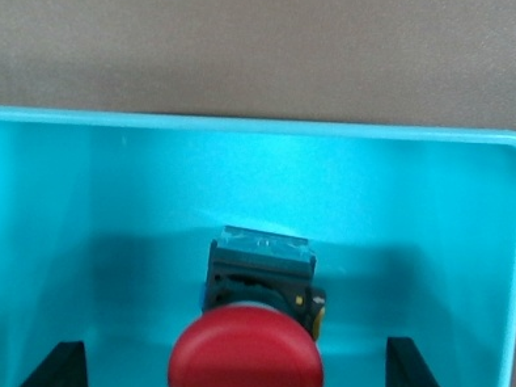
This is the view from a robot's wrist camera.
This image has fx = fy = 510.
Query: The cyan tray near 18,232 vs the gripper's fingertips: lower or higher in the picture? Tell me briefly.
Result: In the picture, the cyan tray near 18,232 appears higher than the gripper's fingertips.
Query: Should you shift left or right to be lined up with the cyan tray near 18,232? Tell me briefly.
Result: Left, no doubt.
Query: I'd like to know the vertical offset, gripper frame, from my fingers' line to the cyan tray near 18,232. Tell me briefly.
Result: It's 1.6 inches up.
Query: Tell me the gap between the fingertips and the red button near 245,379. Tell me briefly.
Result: 1.6 inches in a straight line.
